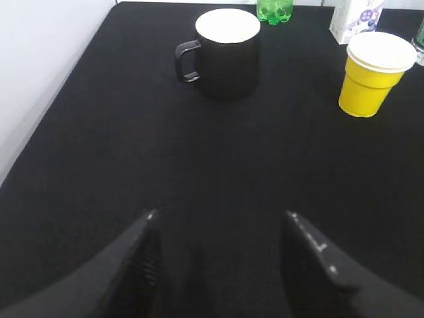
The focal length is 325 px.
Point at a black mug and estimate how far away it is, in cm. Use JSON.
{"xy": [222, 50], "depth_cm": 38.6}
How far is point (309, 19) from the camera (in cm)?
57.9
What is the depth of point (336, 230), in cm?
31.0
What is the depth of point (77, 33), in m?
0.538
